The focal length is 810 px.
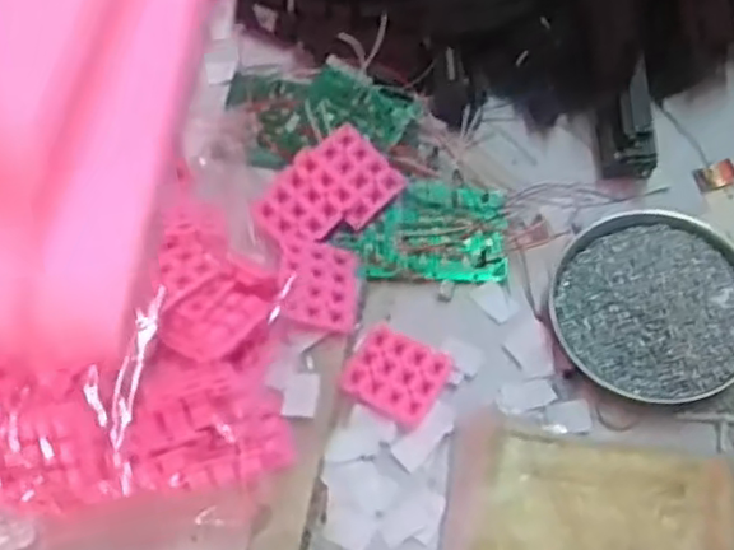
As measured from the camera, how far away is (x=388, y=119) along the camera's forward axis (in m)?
0.591

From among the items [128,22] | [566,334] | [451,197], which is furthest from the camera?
[451,197]

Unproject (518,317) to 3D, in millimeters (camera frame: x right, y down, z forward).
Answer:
(101, 28, 532)

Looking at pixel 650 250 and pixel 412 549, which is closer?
pixel 412 549

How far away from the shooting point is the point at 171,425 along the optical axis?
453mm

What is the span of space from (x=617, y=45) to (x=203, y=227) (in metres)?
0.303

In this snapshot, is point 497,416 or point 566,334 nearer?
point 497,416

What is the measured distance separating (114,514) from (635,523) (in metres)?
0.289

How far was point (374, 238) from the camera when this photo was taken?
1.848 feet

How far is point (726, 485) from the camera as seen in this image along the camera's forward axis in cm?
42.9

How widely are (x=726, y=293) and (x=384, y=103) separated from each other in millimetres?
272

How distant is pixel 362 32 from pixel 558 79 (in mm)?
147

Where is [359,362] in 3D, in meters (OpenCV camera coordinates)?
(-0.004, 0.056, 0.517)

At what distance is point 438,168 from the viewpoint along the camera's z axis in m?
0.580

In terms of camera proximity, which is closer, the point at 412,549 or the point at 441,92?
the point at 412,549

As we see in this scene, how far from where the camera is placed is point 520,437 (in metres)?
0.462

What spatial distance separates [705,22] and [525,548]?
15.13 inches

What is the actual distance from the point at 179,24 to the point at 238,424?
360 mm

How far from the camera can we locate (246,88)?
24.91 inches

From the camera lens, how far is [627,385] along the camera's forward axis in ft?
1.617

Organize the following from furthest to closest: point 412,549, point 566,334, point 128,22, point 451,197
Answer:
point 451,197, point 566,334, point 412,549, point 128,22

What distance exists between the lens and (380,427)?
1.639 ft

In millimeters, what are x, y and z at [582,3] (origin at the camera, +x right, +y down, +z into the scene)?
(157, -194, 596)
